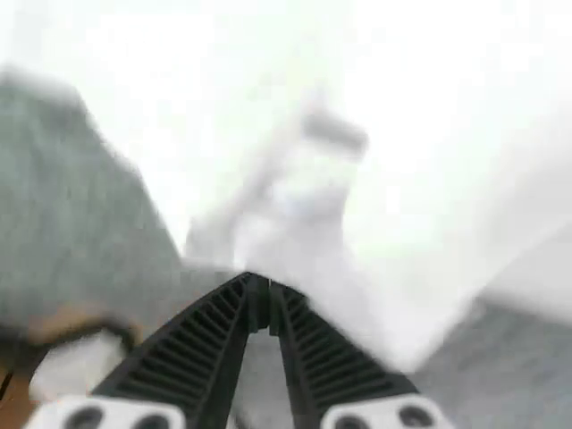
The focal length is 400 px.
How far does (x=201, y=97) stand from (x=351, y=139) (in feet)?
0.138

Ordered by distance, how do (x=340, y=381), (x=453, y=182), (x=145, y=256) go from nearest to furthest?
(x=340, y=381), (x=453, y=182), (x=145, y=256)

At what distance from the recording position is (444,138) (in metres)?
0.103

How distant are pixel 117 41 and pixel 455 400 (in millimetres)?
182

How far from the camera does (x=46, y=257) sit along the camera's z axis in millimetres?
167

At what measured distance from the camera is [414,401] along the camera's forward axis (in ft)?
0.250

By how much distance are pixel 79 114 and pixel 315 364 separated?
0.098 m

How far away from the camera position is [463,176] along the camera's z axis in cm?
10.8

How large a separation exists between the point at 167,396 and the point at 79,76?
8.8 cm

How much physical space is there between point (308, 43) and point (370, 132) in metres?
0.027

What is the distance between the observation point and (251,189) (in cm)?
12.4

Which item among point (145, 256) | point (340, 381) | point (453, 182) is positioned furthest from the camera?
point (145, 256)

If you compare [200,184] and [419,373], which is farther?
[419,373]

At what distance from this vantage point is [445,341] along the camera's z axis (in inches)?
5.94

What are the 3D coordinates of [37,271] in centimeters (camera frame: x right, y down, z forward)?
(-11.1, 2.4, 17.5)

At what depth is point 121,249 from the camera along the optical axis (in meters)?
0.155

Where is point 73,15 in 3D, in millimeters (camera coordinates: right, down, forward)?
(-56, -50, 101)

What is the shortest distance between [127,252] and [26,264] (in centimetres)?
5.4

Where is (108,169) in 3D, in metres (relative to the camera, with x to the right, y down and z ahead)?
(-0.060, -0.015, 0.131)

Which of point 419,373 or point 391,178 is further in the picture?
point 419,373

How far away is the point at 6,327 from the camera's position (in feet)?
0.695

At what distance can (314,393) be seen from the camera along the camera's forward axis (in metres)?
0.082

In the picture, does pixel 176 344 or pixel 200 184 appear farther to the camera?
pixel 200 184
